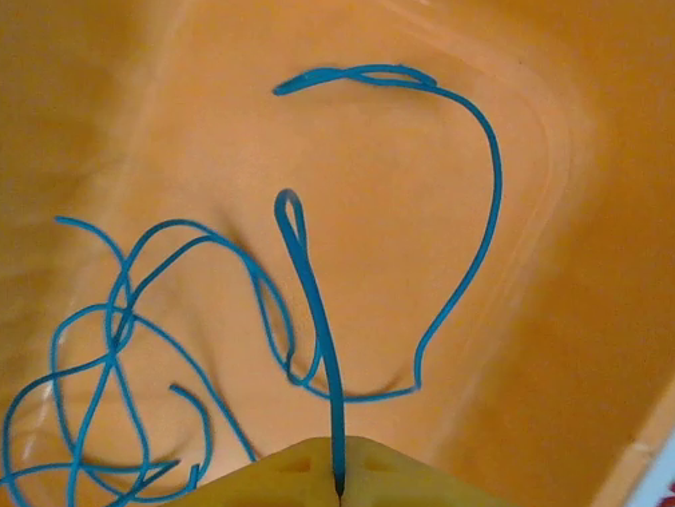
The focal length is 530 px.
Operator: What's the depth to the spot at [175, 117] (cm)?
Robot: The spot at [175, 117] sits about 15.7 centimeters away.
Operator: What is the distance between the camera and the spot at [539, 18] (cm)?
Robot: Estimated at 13.0 centimeters.
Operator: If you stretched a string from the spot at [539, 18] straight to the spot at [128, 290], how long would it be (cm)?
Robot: That's roughly 14.1 centimeters.
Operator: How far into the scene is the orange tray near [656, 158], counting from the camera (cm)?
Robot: It's 12.4 centimeters away.
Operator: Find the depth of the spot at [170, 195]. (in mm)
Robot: About 162 millimeters.
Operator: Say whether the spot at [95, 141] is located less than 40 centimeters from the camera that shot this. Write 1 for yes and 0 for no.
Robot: 1
